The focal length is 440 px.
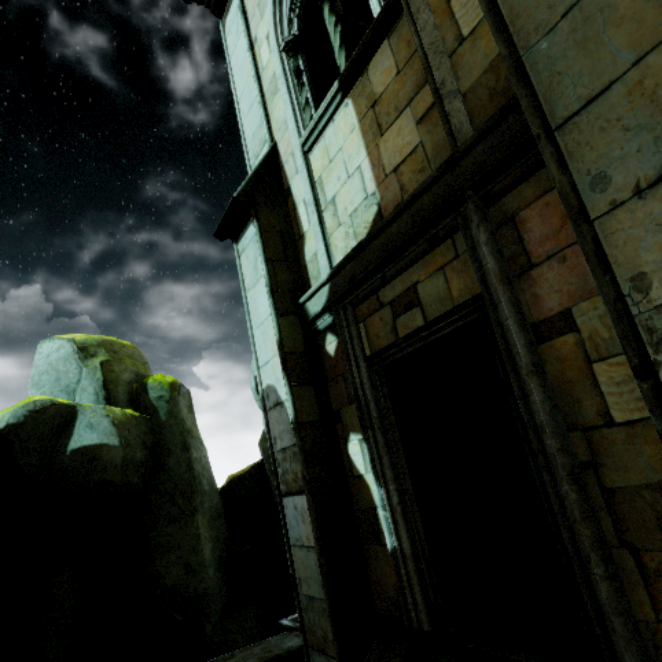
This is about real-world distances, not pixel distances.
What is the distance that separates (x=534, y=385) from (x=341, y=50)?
4435 millimetres

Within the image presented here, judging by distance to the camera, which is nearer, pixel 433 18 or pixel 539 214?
pixel 539 214

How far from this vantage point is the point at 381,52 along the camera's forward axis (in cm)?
464

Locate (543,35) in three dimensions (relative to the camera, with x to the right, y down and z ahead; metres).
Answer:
(1.16, -1.63, 2.70)

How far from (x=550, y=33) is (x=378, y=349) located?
9.01 ft

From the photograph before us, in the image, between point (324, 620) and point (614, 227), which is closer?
point (614, 227)

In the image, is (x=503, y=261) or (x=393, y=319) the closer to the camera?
(x=503, y=261)

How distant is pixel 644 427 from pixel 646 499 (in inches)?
16.3

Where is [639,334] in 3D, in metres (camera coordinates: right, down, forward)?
(1.45, 0.03, 2.24)

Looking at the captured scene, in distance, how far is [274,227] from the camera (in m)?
5.89

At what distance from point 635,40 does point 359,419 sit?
3422 millimetres

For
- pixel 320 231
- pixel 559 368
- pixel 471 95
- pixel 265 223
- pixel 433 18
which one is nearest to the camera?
pixel 559 368

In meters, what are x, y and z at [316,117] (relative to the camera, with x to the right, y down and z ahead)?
(-0.20, -2.51, 5.43)

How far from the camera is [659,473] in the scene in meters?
2.60

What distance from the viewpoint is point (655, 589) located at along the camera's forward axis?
2.59 meters

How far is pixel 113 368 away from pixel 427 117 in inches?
297

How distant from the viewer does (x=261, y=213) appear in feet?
19.3

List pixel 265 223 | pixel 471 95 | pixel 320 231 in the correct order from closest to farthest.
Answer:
1. pixel 471 95
2. pixel 320 231
3. pixel 265 223

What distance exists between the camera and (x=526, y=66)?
9.11ft

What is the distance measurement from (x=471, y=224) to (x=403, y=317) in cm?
108

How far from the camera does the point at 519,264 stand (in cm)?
334

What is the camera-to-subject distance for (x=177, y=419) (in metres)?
8.51

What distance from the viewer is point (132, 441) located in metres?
7.37
